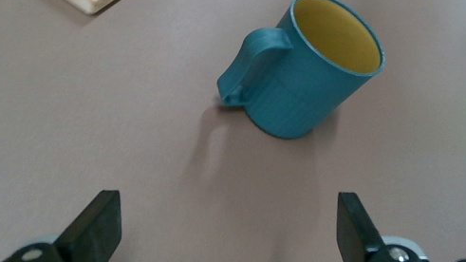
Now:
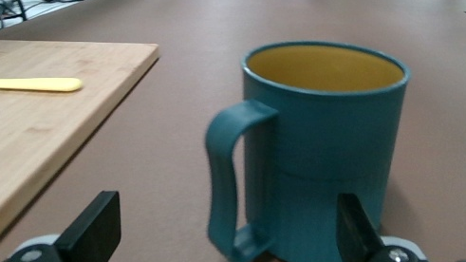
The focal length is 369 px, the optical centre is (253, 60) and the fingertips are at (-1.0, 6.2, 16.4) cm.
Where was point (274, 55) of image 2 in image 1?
[317, 2]
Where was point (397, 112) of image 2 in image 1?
[355, 87]
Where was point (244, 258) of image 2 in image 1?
[229, 102]
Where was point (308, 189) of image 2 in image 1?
[283, 92]
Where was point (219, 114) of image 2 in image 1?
[260, 29]
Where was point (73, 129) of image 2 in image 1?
out of view
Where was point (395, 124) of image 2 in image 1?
[351, 92]
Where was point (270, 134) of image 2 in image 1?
[281, 55]
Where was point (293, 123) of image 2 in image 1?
[296, 58]
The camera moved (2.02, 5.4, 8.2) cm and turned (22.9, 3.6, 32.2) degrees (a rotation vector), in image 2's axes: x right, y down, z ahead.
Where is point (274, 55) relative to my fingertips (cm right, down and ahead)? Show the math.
In image 1: (317, 2)
Lens distortion: small
Without the rotation = (317, 2) rotated by (-22.9, -3.6, -32.2) degrees = (295, 125)
Parallax in y = 125 - 55 = 70 px
Pixels from centre = 125 - 60 = 65 px
Depth = (focal length * move down - pixels from centre * move ahead) / parallax = (369 * 5.4 - 65 * 8.2) / 70 = (1992.6 - 533) / 70 = 1459.6 / 70 = 20.9 cm
Right of the camera = (x - centre x) * depth / focal length = (274 - 253) * 20.9 / 369 = 1.2 cm
Down from the camera = (y - centre y) * depth / focal length = (55 - 60) * 20.9 / 369 = -0.3 cm
Offset = (right, down, depth) - fingertips = (1.2, -0.3, 20.9) - (-1.0, 6.2, 16.4) = (2.2, -6.5, 4.5) cm
Between the fingers? no
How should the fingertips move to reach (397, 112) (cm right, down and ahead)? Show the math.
In image 1: (355, 87)
Lens distortion: small
Without the rotation = (355, 87) rotated by (-22.9, -3.6, -32.2) degrees = (379, 178)
Parallax in y = 178 - 112 = 66 px
Pixels from centre = 178 - 60 = 118 px
Depth = (focal length * move down - pixels from centre * move ahead) / parallax = (369 * 5.4 - 118 * 8.2) / 66 = (1992.6 - 967.6) / 66 = 1025 / 66 = 15.5 cm
Right of the camera = (x - centre x) * depth / focal length = (397 - 253) * 15.5 / 369 = 6.0 cm
Down from the camera = (y - centre y) * depth / focal length = (112 - 60) * 15.5 / 369 = 2.2 cm
Offset = (right, down, depth) - fingertips = (6.0, 2.2, 15.5) - (-1.0, 6.2, 16.4) = (7.0, -4.0, -0.9) cm
Between the fingers? no
